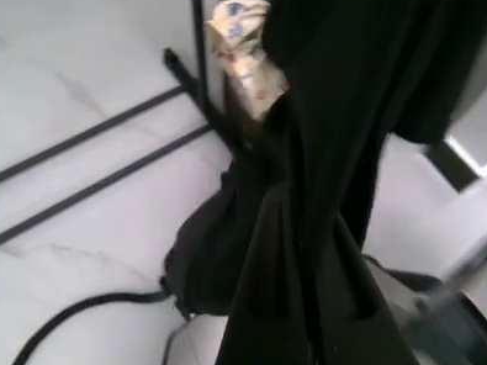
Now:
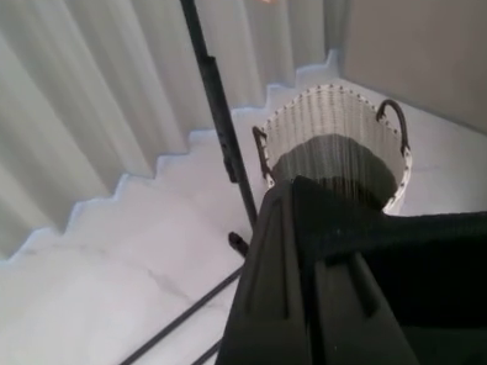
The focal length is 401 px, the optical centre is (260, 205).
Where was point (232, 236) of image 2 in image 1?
[168, 53]
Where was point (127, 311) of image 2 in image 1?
[24, 113]
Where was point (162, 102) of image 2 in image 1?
out of view
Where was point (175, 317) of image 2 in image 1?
[84, 130]
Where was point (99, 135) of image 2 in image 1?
out of view
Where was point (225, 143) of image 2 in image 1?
out of view
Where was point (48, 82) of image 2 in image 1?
out of view
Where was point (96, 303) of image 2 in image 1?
out of view
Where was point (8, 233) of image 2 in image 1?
out of view
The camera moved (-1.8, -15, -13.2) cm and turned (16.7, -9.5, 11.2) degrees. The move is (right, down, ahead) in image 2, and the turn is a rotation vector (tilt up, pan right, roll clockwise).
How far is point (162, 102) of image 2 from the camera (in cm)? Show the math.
In image 1: out of view, so can't triangulate
Depth by eye ≈ 147.3 cm
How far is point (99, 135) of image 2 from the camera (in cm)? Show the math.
In image 1: out of view, so can't triangulate
Depth by eye ≈ 143.4 cm
